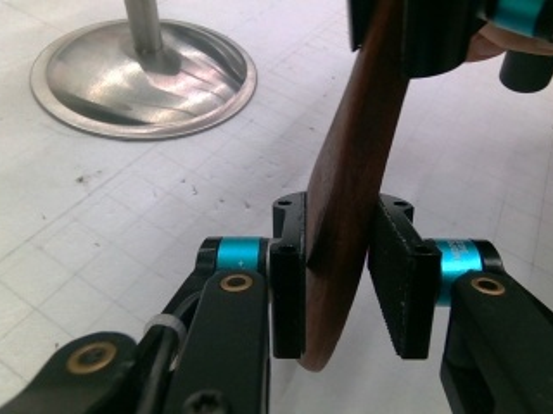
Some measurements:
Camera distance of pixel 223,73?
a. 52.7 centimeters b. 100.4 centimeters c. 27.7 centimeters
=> c
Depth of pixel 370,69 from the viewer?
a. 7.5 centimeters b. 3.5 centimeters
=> a
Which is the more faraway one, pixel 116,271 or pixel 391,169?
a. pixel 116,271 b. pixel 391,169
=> b
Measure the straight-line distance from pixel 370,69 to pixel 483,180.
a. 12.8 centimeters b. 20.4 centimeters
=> b
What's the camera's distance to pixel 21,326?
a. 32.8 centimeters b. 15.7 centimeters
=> b
